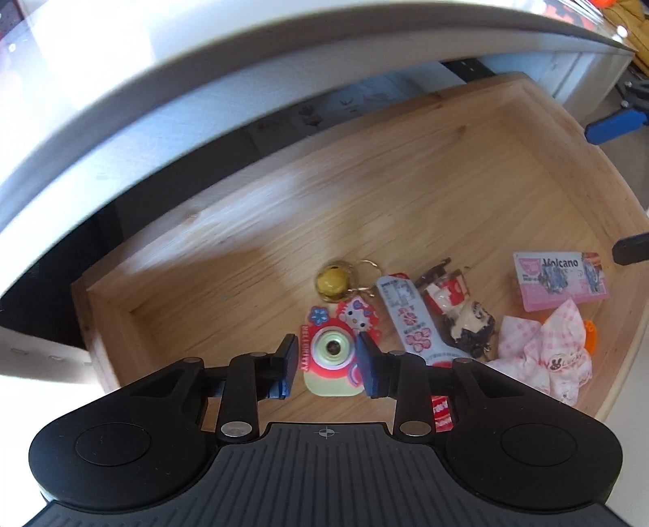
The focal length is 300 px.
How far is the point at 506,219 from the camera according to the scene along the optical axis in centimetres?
25.7

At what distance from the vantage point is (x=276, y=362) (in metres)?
0.108

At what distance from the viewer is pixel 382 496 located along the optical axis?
4.2cm

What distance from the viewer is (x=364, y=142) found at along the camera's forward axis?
19.6 centimetres

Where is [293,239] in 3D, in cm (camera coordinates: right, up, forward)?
(-2.6, 2.3, 23.7)

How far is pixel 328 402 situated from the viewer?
0.647ft

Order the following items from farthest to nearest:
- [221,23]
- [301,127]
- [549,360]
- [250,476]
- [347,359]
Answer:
[301,127]
[549,360]
[347,359]
[221,23]
[250,476]

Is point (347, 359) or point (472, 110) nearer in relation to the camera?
point (347, 359)

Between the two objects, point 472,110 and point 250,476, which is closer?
point 250,476

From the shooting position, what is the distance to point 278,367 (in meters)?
0.108

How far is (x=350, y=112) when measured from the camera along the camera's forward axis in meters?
0.384

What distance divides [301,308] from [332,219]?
0.248ft

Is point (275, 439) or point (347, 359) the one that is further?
point (347, 359)

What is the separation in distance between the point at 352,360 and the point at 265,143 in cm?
31.1

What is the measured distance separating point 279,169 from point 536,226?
10.14 inches

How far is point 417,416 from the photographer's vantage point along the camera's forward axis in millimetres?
66

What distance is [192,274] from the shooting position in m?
0.201

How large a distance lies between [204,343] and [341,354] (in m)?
0.120

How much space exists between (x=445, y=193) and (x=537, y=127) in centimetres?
15.5

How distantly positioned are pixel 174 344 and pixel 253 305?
0.227 ft

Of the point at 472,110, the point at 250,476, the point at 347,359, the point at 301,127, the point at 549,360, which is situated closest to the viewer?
the point at 250,476

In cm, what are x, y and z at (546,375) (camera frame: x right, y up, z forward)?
(15.3, -7.4, 16.2)

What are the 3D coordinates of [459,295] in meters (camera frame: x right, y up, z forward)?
(0.099, -0.020, 0.212)
